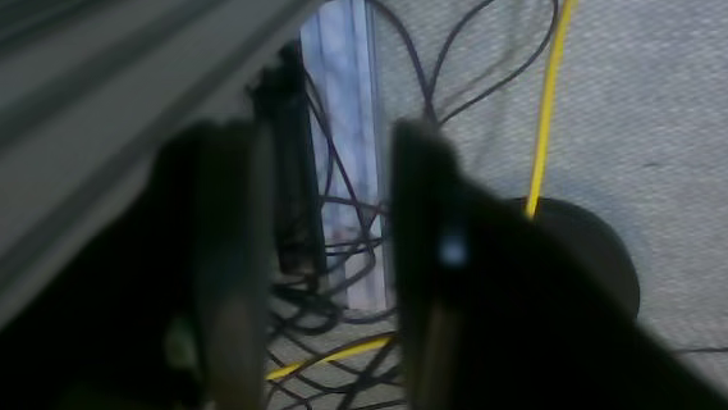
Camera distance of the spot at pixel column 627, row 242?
around 700 millimeters

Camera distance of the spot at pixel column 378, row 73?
around 652 millimeters

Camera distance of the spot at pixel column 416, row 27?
around 628 millimeters

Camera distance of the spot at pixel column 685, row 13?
around 591 millimeters

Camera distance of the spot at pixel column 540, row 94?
around 641 millimeters

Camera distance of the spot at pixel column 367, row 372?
around 810 millimeters

